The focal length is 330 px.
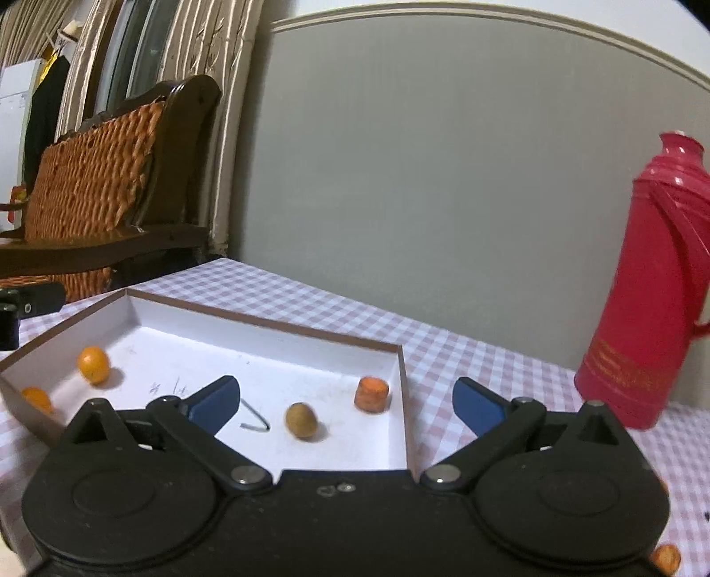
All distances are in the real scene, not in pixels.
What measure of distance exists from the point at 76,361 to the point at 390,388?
0.32m

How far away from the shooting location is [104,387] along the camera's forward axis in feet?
0.76

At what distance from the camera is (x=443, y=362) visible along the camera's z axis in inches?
15.24

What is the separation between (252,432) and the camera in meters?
0.23

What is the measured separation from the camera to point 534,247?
0.42 metres

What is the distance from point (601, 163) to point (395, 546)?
1.732 ft

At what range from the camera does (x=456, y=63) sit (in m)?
0.40

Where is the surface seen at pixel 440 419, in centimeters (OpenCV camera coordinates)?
(8.7, 11.1, 28.5)

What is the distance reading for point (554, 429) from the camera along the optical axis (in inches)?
2.93

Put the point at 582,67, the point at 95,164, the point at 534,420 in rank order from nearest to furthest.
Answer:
the point at 534,420, the point at 582,67, the point at 95,164

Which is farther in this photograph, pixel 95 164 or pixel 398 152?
pixel 95 164

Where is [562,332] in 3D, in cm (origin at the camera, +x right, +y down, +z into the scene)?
(33.1, 5.0, 42.7)

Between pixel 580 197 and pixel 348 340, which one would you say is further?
pixel 580 197

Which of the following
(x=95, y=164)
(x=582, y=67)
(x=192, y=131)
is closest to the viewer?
(x=582, y=67)

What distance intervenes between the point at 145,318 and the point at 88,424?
12.62 inches

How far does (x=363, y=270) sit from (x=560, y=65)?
0.49 m

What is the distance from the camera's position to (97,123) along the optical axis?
2.386 ft

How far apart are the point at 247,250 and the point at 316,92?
367 mm

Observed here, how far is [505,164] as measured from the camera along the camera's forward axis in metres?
0.42

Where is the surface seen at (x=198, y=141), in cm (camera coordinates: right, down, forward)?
(-31.3, -33.3, 58.5)

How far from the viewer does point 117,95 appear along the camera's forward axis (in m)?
1.10

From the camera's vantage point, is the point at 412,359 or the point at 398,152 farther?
the point at 398,152

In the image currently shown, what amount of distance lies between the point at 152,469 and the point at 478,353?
1.402ft
